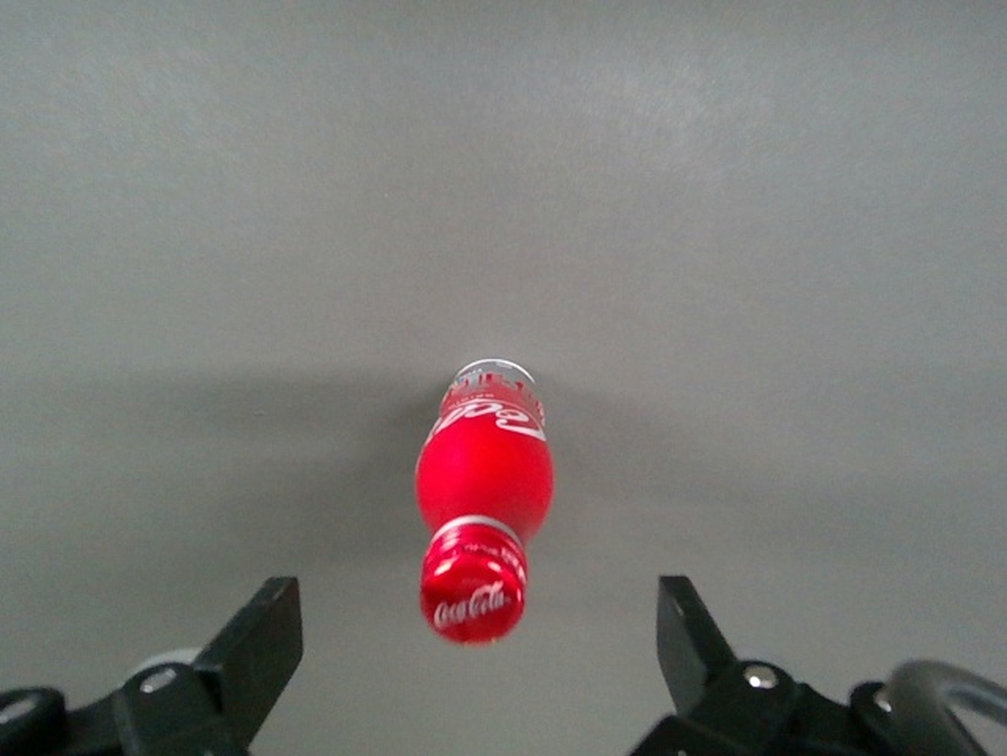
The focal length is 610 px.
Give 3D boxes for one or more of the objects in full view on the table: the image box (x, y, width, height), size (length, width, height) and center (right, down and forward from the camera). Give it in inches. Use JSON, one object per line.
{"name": "red Coca-Cola bottle", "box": [415, 359, 137, 285], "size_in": [1.5, 1.4, 7.3], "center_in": [-0.2, 0.8, 8.9]}

